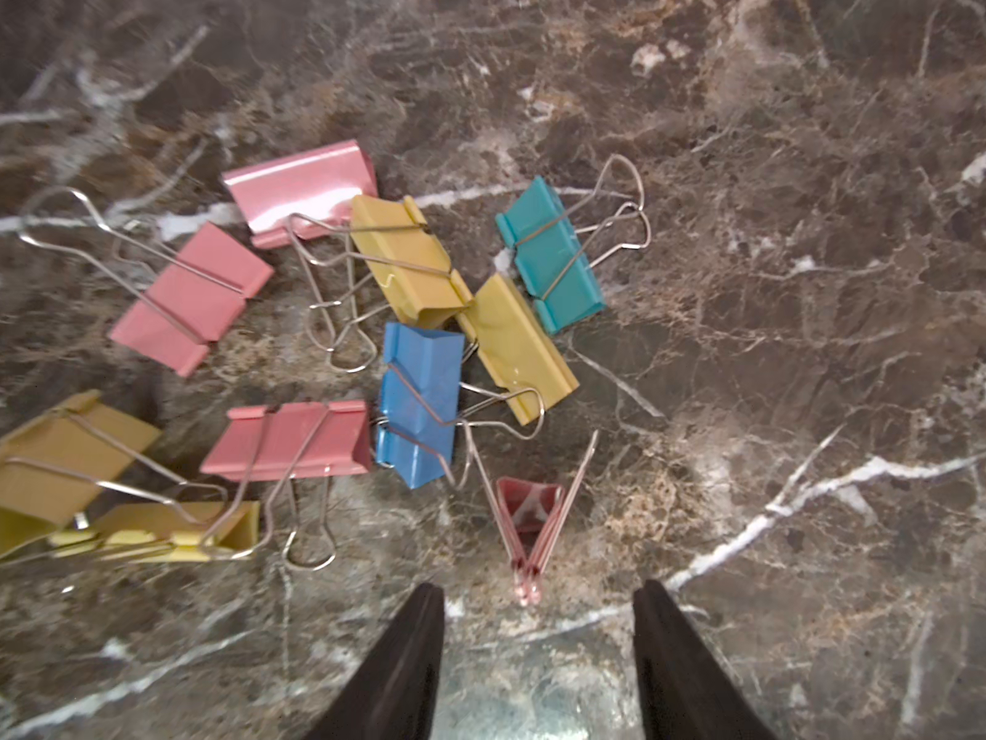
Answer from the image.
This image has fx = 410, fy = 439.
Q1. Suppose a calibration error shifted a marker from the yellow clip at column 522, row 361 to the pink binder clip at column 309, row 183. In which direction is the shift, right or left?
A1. left

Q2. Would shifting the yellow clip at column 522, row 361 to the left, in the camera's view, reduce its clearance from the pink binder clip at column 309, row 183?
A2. yes

